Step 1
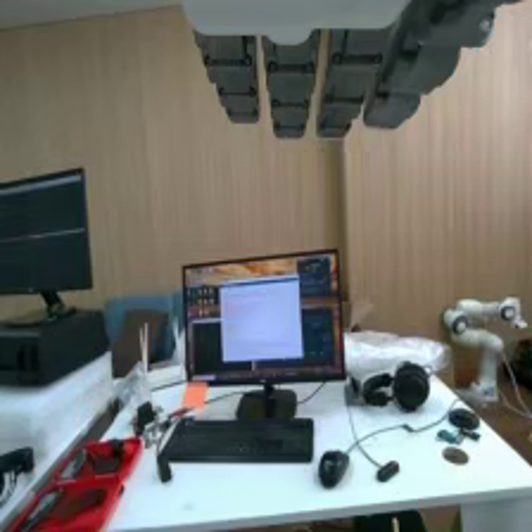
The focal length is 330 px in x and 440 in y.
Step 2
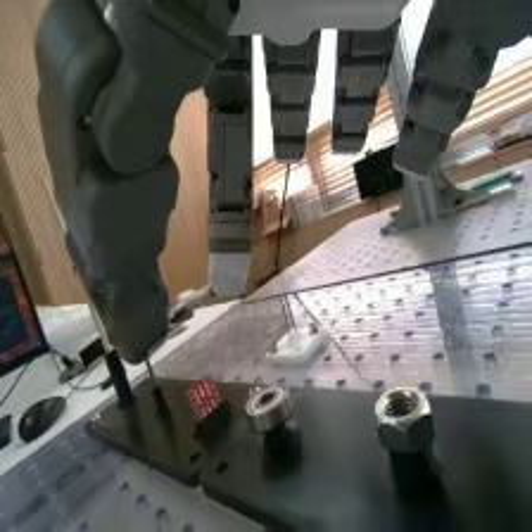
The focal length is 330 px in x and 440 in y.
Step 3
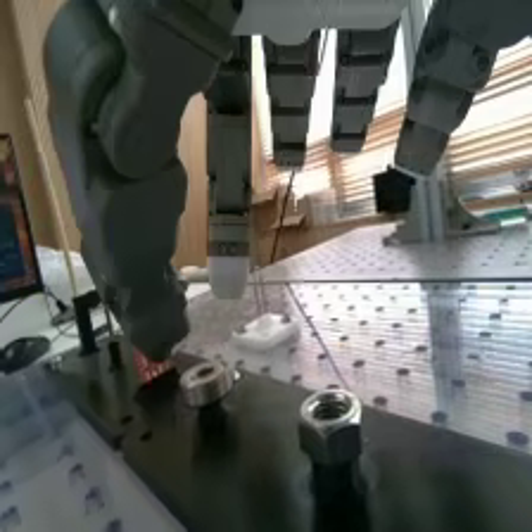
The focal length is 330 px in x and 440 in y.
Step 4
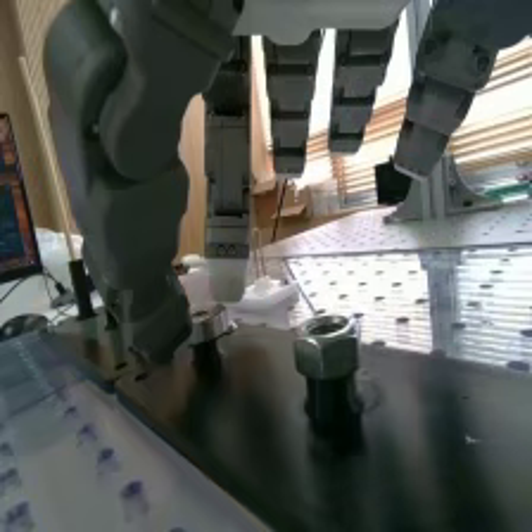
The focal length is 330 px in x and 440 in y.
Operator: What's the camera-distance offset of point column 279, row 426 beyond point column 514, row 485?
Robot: 0.1 feet
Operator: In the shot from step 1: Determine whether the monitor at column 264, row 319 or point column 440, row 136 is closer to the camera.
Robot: the monitor at column 264, row 319
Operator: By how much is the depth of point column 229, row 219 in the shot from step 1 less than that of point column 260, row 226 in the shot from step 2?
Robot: 2.3 feet
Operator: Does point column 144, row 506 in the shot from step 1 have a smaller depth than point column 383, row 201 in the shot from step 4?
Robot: yes
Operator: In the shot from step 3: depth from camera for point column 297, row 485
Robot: 0.3 feet
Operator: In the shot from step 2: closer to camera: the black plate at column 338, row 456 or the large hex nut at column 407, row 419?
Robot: the large hex nut
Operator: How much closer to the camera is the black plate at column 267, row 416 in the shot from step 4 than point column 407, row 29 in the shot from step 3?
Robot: 1.1 feet
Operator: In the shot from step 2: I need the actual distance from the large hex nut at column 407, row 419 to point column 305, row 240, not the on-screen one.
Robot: 10.1 feet
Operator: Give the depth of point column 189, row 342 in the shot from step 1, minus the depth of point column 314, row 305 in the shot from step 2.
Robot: 2.6 feet
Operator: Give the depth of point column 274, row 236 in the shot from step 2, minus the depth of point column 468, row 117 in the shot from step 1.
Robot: 2.7 feet
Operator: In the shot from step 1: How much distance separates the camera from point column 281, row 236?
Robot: 9.3 feet
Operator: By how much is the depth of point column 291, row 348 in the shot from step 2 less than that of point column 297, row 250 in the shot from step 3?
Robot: 10.0 feet
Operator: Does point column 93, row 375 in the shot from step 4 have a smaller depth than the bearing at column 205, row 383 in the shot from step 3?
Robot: no
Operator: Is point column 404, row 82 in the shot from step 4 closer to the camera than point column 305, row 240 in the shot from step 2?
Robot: yes
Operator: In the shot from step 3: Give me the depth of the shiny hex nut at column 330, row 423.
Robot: 0.3 feet
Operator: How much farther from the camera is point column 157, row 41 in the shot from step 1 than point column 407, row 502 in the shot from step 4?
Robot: 8.9 feet
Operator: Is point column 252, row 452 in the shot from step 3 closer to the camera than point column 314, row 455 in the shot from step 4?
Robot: no
